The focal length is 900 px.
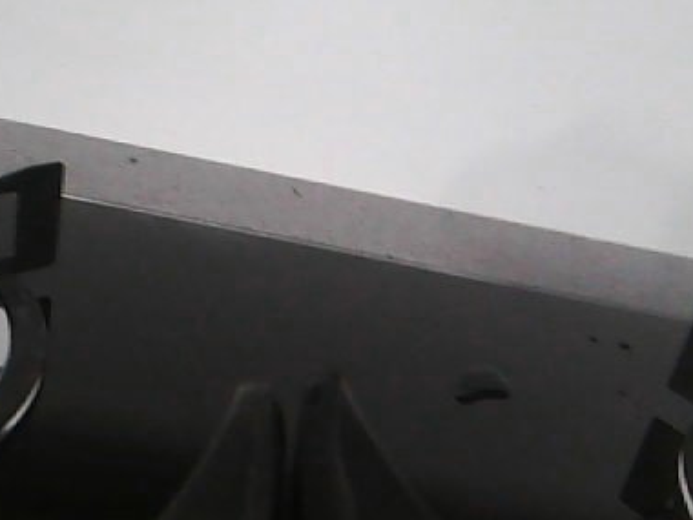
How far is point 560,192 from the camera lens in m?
0.579

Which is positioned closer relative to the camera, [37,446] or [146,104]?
[37,446]

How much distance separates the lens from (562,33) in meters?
0.529

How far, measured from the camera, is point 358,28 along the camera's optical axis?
1.712ft

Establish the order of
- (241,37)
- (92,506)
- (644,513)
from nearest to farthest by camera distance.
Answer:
1. (92,506)
2. (644,513)
3. (241,37)

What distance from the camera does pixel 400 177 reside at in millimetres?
570

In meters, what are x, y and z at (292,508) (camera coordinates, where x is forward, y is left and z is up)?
(0.107, 0.006, -0.029)

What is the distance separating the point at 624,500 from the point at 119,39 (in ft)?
1.188

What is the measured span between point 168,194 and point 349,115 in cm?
12.4

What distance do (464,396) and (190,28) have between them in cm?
26.9

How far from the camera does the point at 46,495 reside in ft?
0.966

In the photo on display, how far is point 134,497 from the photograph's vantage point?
303 mm

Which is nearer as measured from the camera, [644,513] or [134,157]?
[644,513]

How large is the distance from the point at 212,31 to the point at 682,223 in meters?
0.322

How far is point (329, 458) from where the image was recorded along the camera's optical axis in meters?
0.093

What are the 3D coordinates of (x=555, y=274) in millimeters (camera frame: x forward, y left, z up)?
(529, -120, -8)

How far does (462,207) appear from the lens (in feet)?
1.906

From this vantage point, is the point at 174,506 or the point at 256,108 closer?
the point at 174,506

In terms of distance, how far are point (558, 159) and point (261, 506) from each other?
51.1cm

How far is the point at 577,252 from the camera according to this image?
0.564 metres

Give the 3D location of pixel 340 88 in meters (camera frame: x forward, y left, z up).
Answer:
(0.539, 0.004, 0.104)

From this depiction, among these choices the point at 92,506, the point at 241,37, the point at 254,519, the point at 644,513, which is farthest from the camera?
the point at 241,37

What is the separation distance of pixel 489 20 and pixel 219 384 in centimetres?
28.1
